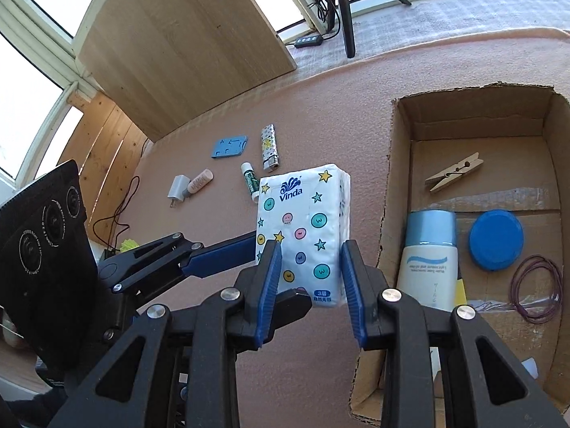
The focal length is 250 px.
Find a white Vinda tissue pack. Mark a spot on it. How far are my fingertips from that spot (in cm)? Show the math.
Where the fingertips would meet: at (312, 252), depth ≈ 12.9 cm
White Vinda tissue pack: at (305, 226), depth ≈ 12.3 cm
Ahead = object depth - fingertip depth = 12.3 - 12.9 = -0.6 cm
Right of the fingertips ≈ -0.3 cm
Down from the fingertips ≈ -1.5 cm
Straight-line distance = √(ahead² + right² + down²) = √((-0.6)² + (-0.3)² + (-1.5)²) = 1.6 cm
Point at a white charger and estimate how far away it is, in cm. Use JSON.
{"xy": [178, 190], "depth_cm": 41.5}
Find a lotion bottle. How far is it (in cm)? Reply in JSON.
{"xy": [428, 258], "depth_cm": 16.1}
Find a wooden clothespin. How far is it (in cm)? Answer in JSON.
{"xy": [454, 171], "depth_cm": 19.2}
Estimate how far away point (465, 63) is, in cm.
25.2
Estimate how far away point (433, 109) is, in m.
0.200
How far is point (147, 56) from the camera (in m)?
0.432
